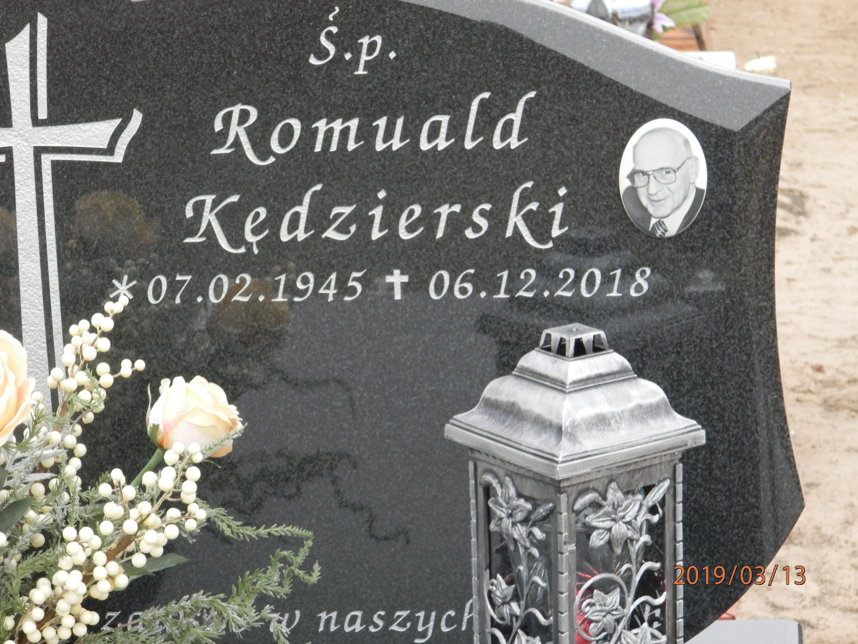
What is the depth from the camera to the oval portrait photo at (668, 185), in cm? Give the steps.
Edge pixels: (662, 118), (662, 238)
Actual size across the line of sight ≈ 12.0 cm
Size in pixels = 238 − 118 = 120 px
Focal length ≈ 3280 px
Distance from the camera = focal length × actual size / size in pixels = 3280 × 12.0 / 120 = 328.0 cm
